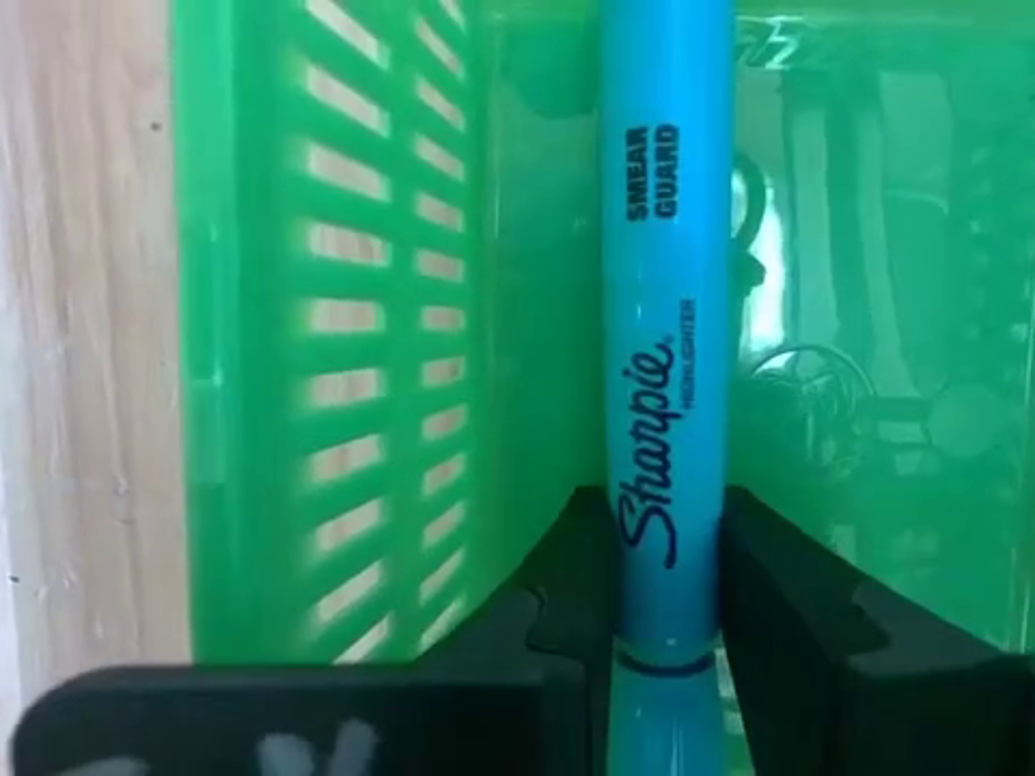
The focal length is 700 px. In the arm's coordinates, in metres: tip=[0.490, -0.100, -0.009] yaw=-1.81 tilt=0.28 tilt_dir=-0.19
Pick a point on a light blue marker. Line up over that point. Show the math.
Light blue marker: at (671, 324)
Where the gripper would land: (661, 509)
Gap right in the picture ≈ -0.001 m
Gap up in the picture ≈ 0.029 m
Picture right, in the arm's axes = (cos(yaw), sin(yaw)) = (cos(-1.81), sin(-1.81)) = (-0.237, -0.972)
Picture up, in the arm's axes = (-sin(yaw), cos(yaw)) = (0.972, -0.237)
Move = gap right * picture right + gap up * picture up = -0.001 * (-0.237, -0.972) + 0.029 * (0.972, -0.237) = (0.028, -0.006) m
Target = tip + move = (0.490, -0.100) + (0.028, -0.006) = (0.518, -0.106) m
Distance to move = sqrt(0.028^2 + (-0.006)^2) = 0.029 m
Lined up to begin with (within 0.02 m)? 0.029 >= 0.02, so no
